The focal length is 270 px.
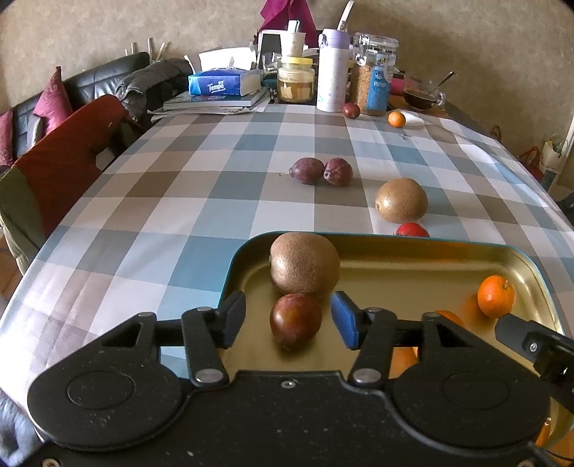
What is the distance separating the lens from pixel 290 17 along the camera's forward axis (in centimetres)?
73.2

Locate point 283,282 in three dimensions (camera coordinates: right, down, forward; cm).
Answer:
(-0.4, 3.5, 19.1)

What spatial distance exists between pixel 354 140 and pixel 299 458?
0.470m

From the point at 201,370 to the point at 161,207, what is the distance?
0.927 feet

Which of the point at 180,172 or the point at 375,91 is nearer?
the point at 180,172

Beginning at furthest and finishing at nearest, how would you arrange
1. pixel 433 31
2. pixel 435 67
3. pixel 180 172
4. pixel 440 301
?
pixel 435 67, pixel 433 31, pixel 180 172, pixel 440 301

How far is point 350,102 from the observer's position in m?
0.561

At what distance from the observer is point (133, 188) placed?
0.331 m

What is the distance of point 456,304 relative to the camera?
20.4cm

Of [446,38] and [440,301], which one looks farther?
[446,38]

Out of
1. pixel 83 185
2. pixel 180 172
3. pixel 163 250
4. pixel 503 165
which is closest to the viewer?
pixel 163 250

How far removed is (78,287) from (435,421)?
0.301 m

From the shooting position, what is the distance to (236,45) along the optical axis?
4.442 ft

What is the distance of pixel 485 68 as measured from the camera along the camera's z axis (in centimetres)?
119.3

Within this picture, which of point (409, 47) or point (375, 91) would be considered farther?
point (409, 47)

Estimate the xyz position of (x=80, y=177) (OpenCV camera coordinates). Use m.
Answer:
(-0.397, -0.107, 0.387)

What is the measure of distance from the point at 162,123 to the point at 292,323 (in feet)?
1.793

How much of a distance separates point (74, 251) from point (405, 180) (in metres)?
0.391

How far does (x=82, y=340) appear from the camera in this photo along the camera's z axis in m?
0.169

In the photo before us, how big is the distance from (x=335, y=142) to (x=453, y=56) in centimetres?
160.8

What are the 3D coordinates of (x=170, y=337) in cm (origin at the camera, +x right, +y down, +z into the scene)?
(-4.5, 3.9, 8.9)

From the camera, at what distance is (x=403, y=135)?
1.563 feet

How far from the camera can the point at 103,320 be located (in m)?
0.187
